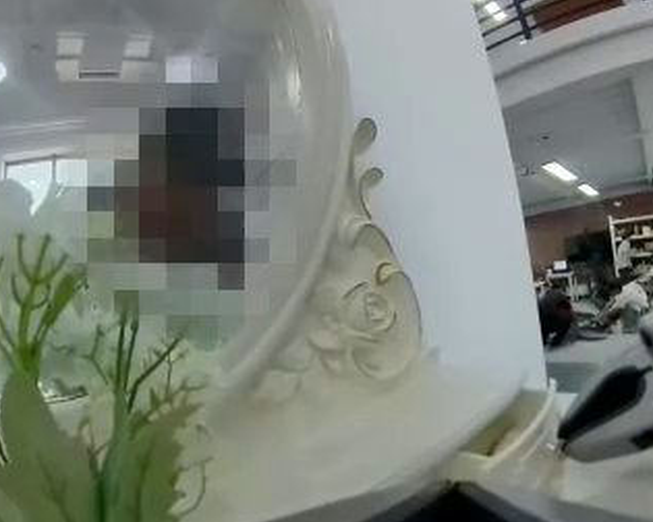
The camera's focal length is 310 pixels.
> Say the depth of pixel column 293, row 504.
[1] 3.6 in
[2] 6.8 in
2
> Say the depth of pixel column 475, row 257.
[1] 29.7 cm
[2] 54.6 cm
2
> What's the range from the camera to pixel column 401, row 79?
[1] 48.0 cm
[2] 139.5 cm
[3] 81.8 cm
1
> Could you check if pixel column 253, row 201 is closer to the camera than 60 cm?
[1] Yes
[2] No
1
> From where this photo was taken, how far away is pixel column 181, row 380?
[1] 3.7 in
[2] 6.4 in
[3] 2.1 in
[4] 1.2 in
2
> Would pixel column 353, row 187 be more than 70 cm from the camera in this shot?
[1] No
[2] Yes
1
